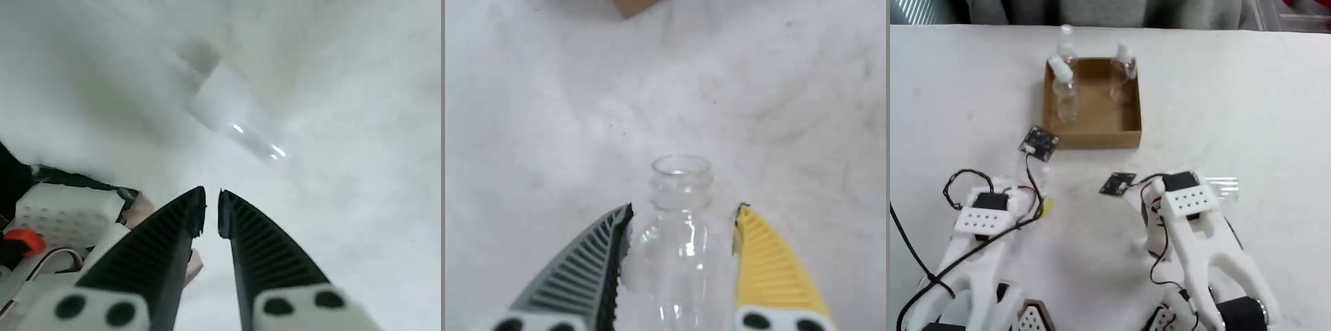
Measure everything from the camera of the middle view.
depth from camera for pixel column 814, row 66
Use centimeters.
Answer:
approximately 14.3 centimeters
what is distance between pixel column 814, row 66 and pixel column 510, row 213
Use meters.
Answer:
approximately 0.168 meters
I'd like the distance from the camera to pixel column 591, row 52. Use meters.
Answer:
approximately 0.158 meters
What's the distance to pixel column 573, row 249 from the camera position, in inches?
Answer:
approximately 4.1 inches
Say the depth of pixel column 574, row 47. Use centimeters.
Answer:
approximately 15.9 centimeters
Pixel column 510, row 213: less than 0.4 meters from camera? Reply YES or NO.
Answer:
YES
